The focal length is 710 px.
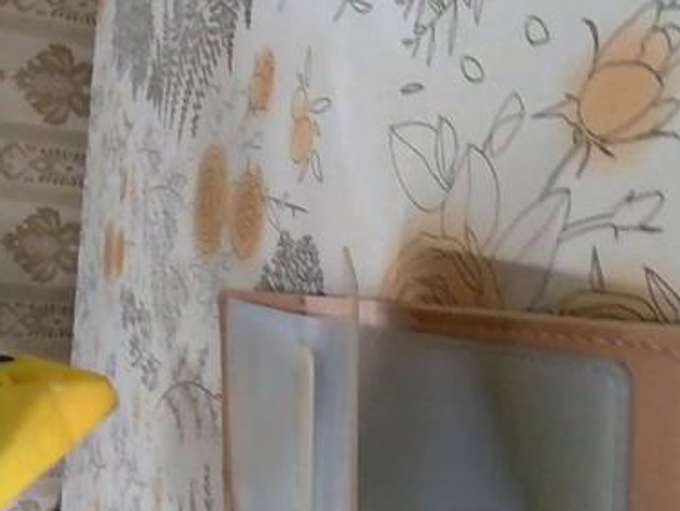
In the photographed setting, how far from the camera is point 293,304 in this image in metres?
0.167

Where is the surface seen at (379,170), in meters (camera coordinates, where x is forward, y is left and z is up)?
(0.149, -0.008, 0.017)

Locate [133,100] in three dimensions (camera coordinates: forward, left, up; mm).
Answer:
(402, 115, 86)

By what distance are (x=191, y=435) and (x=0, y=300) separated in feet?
1.484

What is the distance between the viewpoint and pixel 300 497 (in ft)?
0.503

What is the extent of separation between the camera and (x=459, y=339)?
0.367ft

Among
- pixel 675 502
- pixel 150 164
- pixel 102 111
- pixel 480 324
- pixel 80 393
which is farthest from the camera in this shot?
pixel 102 111

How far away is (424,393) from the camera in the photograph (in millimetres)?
120

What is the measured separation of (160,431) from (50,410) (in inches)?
2.61

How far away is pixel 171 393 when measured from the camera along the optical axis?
287 mm

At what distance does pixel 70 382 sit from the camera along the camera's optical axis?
0.247 metres

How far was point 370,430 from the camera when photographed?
0.135 metres

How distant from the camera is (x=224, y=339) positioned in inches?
8.24

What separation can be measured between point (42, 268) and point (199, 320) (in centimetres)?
44.4

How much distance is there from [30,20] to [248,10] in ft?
1.518

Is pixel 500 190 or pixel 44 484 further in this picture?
pixel 44 484

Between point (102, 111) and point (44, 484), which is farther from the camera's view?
point (44, 484)
